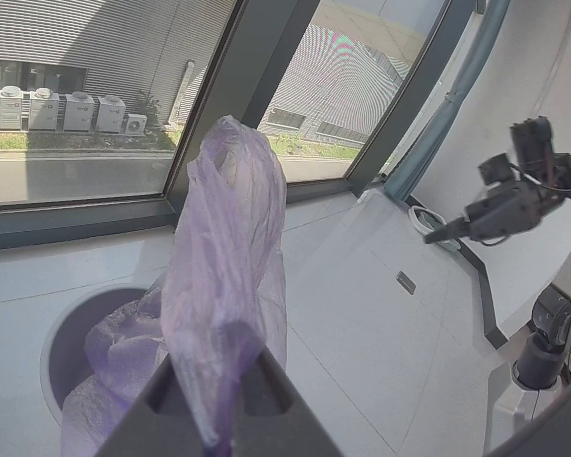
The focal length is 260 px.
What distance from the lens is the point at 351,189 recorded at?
6.337 feet

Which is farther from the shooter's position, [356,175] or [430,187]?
[430,187]

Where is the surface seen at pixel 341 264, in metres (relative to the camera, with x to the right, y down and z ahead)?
(0.235, 0.151, 1.142)

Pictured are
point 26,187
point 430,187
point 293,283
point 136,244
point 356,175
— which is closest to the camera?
point 26,187

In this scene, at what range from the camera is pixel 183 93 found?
55.3 centimetres

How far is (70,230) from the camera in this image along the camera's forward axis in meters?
0.492

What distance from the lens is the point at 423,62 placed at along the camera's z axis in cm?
144.4

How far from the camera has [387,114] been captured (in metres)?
1.657

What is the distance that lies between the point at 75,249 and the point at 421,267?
175.8 cm

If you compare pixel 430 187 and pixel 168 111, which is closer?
pixel 168 111

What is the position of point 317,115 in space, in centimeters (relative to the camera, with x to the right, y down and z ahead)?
(15.6, -47.4, 108.0)

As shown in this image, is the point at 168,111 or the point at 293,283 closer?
the point at 168,111

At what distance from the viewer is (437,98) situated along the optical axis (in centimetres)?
209.1

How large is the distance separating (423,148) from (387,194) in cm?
51.0

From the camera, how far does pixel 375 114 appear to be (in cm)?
153.4

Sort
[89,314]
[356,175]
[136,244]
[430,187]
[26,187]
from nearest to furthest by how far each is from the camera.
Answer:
[89,314], [26,187], [136,244], [356,175], [430,187]

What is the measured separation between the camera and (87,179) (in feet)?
1.715

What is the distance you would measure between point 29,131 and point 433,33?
209.2 cm

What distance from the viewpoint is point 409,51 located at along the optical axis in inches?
51.54

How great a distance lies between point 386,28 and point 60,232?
57.91 inches

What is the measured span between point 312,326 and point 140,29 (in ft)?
2.906

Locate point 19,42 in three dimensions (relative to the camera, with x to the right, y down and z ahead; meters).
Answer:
(-0.434, -0.306, 0.216)

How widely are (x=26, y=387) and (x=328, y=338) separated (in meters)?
0.754
